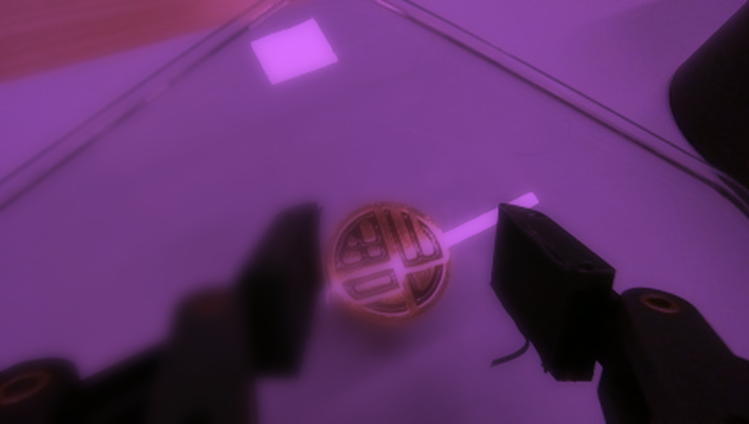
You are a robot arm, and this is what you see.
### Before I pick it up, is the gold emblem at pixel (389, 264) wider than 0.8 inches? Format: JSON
{"value": true}

